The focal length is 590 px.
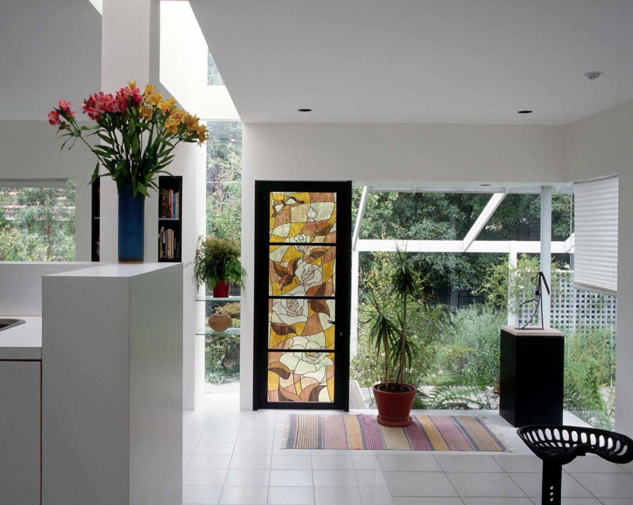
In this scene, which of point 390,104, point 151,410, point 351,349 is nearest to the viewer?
point 151,410

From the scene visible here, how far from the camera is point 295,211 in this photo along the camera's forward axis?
5.46 metres

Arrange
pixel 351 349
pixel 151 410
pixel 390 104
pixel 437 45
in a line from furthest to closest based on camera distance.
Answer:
1. pixel 351 349
2. pixel 390 104
3. pixel 437 45
4. pixel 151 410

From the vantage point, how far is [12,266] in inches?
94.7

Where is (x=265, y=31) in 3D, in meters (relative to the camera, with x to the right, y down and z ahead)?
(-0.26, -1.11, 2.94)

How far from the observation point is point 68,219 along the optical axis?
3.89 m

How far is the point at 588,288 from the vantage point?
16.4 ft

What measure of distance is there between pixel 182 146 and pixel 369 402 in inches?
116

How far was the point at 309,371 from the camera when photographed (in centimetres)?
546

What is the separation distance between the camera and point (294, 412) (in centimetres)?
538

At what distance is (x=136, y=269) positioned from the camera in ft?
5.68

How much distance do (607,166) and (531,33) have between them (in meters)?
2.16

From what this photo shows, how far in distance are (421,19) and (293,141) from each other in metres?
2.70

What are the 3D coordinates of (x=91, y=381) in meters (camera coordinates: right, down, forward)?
(-0.56, 0.32, 1.47)

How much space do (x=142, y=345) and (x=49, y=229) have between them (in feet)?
9.16

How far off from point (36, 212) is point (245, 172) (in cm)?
190

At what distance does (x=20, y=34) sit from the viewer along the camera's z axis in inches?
117

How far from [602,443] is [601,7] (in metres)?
3.13

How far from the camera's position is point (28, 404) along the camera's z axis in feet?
4.92

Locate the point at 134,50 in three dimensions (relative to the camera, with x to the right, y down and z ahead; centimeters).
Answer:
(-76, -85, 246)

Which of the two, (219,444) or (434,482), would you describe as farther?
(219,444)

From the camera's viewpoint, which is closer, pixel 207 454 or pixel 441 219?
pixel 207 454

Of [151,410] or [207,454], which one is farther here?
[207,454]
